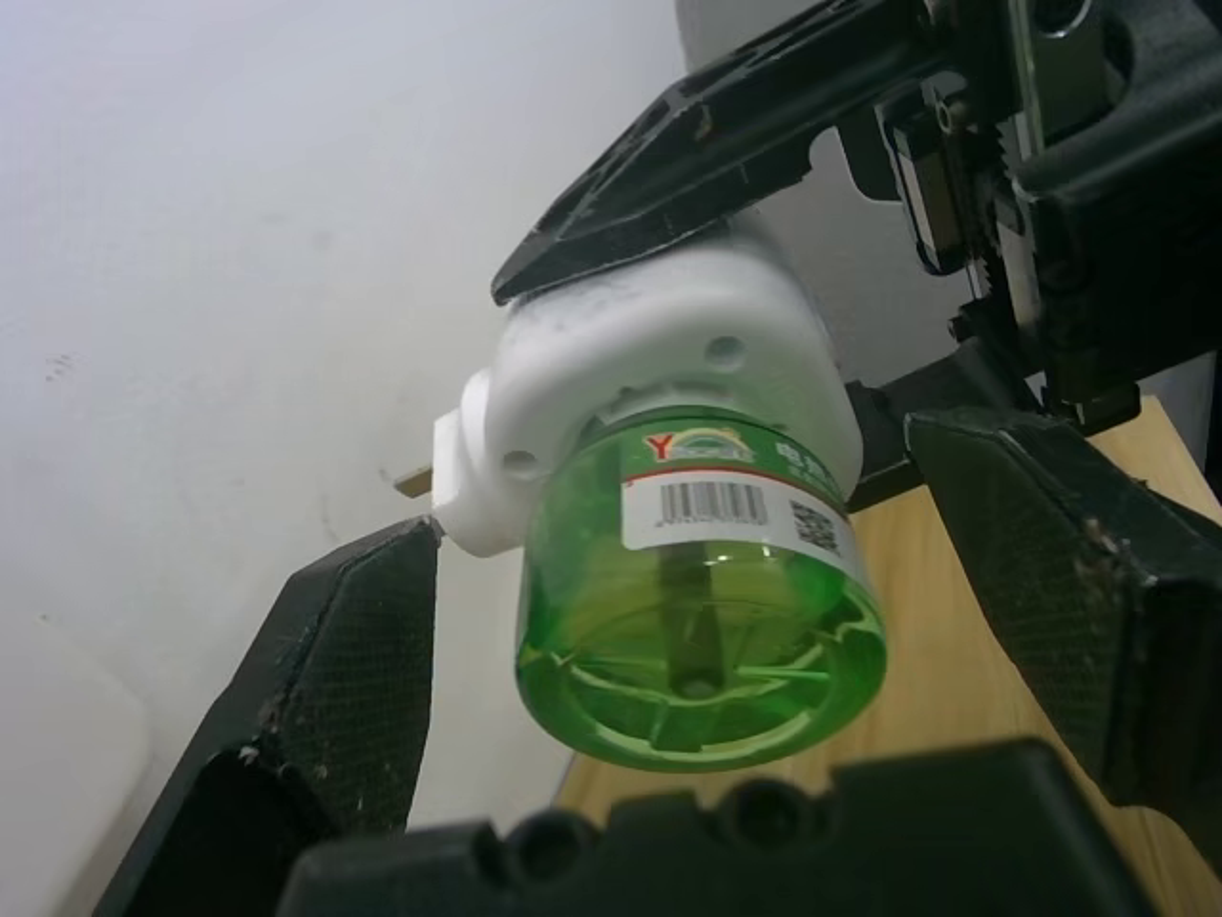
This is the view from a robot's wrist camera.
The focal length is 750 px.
I'm curious how wide the green liquid bottle is.
[A] 2.0 cm [B] 4.2 cm

[B] 4.2 cm

What depth would a depth sensor at the camera report for the green liquid bottle?
[A] 9.0 cm [B] 5.6 cm

[A] 9.0 cm

